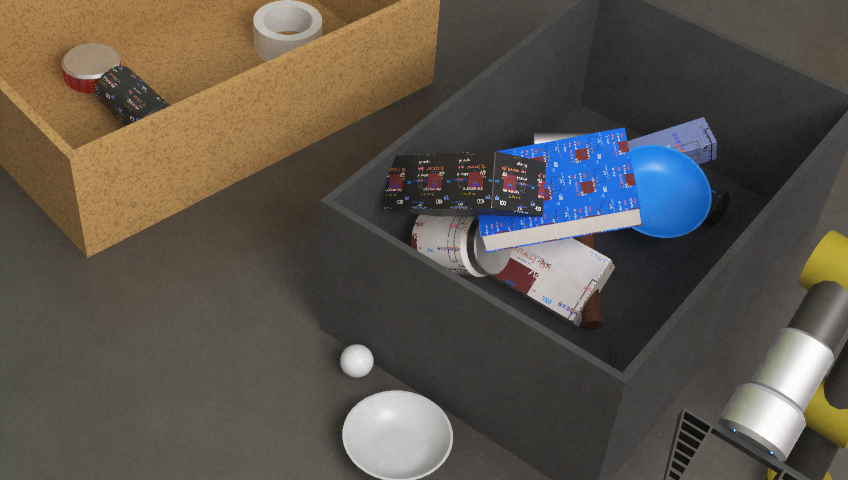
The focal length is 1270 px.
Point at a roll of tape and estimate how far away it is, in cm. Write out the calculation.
Position in the image: (284, 21)
Endpoints: (254, 38), (317, 10)
Apparent size = √((317 − 254)² + (38 − 10)²) = 69 px
True size ≈ 11.1 cm
Depth = focal length × true size / apparent size = 1270 × 11.1 / 69 = 204.3 cm
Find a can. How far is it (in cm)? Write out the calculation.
Position in the image: (88, 66)
Endpoints: (68, 86), (106, 46)
Apparent size = √((106 − 68)² + (86 − 46)²) = 55 px
True size ≈ 8.4 cm
Depth = focal length × true size / apparent size = 1270 × 8.4 / 55 = 194.0 cm
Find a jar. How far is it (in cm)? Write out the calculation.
Position in the image: (457, 245)
Endpoints: (418, 217), (504, 267)
Apparent size = √((504 − 418)² + (267 − 217)²) = 99 px
True size ≈ 12.5 cm
Depth = focal length × true size / apparent size = 1270 × 12.5 / 99 = 160.4 cm
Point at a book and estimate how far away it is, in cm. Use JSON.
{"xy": [573, 192], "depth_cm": 148.5}
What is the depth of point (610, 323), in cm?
161.2
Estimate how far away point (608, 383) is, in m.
1.283
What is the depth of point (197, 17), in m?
2.012
